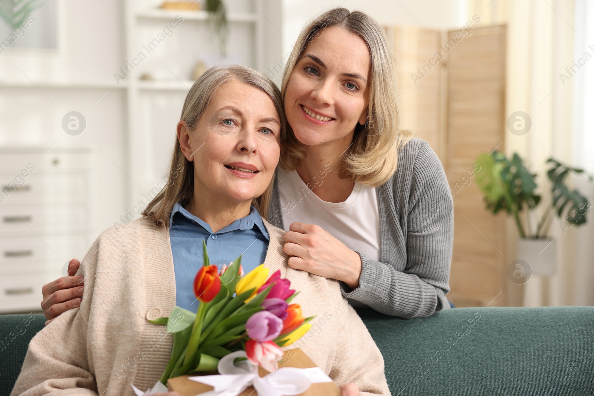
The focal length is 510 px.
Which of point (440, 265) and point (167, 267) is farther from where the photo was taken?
point (440, 265)

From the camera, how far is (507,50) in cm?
395

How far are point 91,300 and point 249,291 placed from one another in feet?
1.69

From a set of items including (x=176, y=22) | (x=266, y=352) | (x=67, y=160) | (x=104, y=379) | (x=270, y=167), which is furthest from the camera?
(x=176, y=22)

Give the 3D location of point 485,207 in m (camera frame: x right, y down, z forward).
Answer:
(1.52, 0.08, 4.17)

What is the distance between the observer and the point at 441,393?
150 cm

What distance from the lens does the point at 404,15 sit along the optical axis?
175 inches

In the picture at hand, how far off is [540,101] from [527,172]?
75 cm

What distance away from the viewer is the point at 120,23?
4.31 metres

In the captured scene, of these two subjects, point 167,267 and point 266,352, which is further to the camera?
point 167,267

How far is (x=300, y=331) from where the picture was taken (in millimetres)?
971

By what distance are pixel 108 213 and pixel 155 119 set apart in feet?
2.98

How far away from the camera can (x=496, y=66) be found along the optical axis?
4.01m

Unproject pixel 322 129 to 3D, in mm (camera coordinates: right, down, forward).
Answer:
(74, -202, 1512)

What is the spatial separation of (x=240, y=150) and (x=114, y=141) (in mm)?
3368

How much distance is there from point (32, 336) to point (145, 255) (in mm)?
460

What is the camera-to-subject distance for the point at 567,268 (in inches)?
154

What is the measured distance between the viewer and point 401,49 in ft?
13.2

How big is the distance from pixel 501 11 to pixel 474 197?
159 centimetres

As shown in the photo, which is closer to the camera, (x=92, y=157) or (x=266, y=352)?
(x=266, y=352)

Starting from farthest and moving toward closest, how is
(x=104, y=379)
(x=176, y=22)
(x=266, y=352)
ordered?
(x=176, y=22) > (x=104, y=379) > (x=266, y=352)

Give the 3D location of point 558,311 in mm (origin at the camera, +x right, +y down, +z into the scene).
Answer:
(841, 367, 1658)

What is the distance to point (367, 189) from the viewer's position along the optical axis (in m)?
1.64
